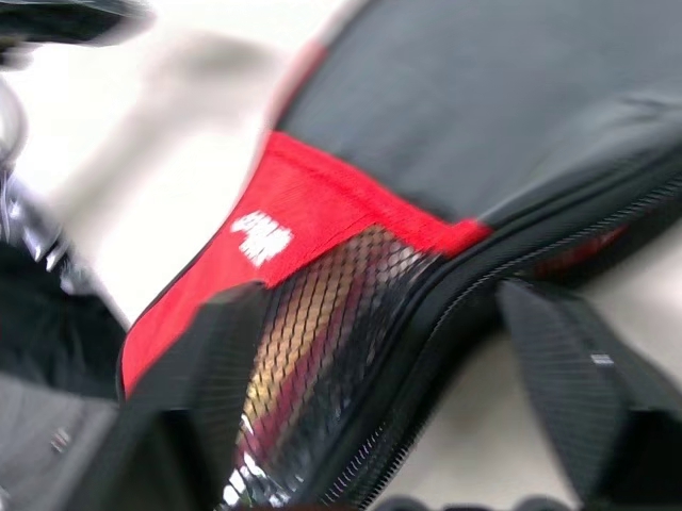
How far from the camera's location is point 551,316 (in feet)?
0.265

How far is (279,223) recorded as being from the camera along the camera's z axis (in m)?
0.161

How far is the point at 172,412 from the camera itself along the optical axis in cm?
6.1

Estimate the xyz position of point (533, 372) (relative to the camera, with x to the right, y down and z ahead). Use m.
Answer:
(0.041, 0.024, 0.086)

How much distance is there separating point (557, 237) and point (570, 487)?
0.187 feet

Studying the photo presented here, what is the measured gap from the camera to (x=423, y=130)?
16.4 centimetres

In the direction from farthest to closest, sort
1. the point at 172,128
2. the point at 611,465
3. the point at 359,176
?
1. the point at 172,128
2. the point at 359,176
3. the point at 611,465

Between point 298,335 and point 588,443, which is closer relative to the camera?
point 588,443

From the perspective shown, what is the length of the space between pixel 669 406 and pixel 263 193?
154 millimetres

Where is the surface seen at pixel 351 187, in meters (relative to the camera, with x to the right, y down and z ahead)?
(0.006, -0.024, 0.152)

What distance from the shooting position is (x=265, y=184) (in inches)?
7.28

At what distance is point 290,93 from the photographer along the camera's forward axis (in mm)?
211

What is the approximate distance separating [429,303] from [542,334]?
0.034 metres

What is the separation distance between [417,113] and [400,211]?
56 mm

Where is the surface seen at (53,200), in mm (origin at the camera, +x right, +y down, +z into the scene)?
(-218, -42, 322)

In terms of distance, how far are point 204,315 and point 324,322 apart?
0.186ft

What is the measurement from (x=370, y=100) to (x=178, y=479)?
163 mm

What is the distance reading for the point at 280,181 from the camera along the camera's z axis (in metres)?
0.180

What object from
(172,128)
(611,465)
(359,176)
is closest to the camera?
(611,465)

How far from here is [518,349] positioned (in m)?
0.092

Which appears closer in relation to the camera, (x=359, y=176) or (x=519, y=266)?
(x=519, y=266)

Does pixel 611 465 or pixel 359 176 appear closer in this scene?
pixel 611 465

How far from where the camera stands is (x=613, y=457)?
0.064 meters
